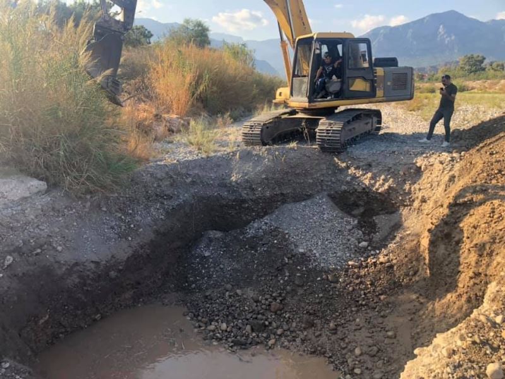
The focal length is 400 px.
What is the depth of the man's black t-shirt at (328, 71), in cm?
709.8
